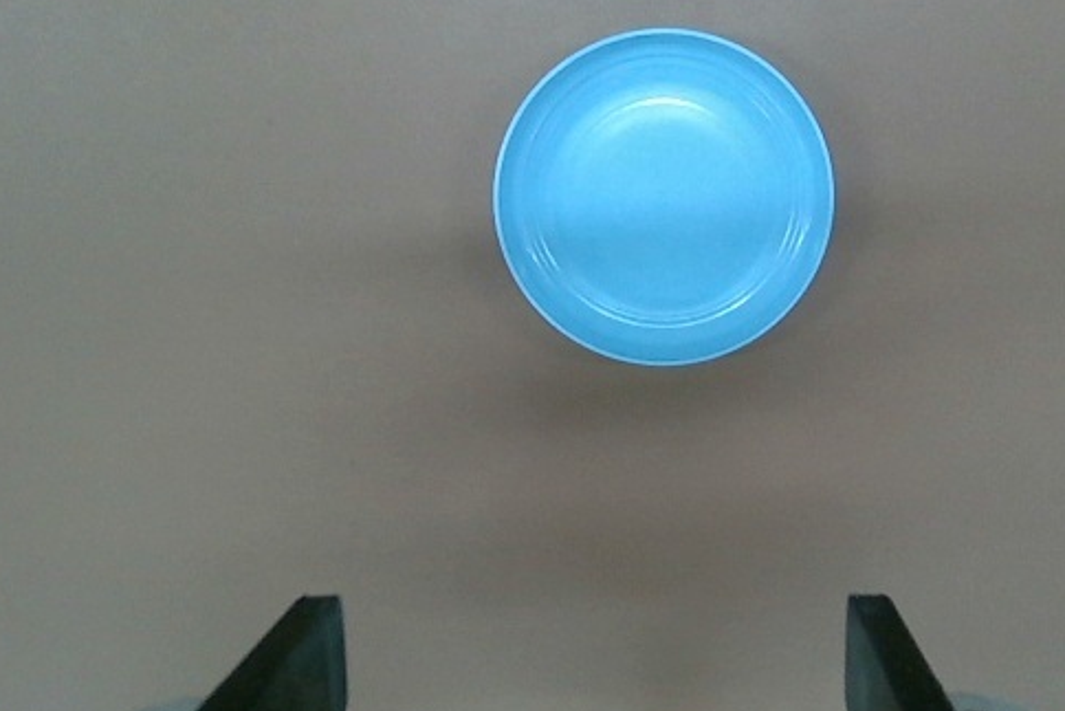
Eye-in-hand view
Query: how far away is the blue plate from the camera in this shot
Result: Around 509 mm.
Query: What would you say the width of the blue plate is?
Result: My estimate is 196 mm.
